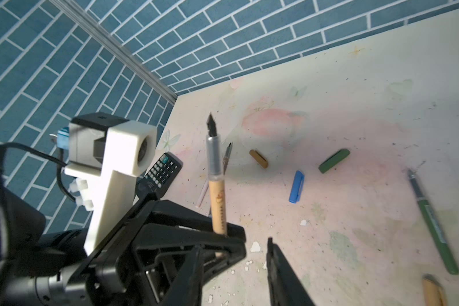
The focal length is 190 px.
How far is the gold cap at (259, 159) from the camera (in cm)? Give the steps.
Actual span ≈ 5.5 cm
Edge pixels: (250, 150), (267, 166)
Apparent span = √((267 - 250)² + (166 - 150)²) = 23 px
Depth = focal length · actual span / apparent span = 190 · 5.5 / 23 = 45.4 cm
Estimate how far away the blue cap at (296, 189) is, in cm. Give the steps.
Actual span ≈ 5.7 cm
Edge pixels: (293, 203), (301, 172)
Apparent span = √((301 - 293)² + (203 - 172)²) = 32 px
Depth = focal length · actual span / apparent span = 190 · 5.7 / 32 = 33.8 cm
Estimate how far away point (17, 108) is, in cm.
49.4
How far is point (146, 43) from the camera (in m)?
0.650
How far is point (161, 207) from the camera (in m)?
0.160
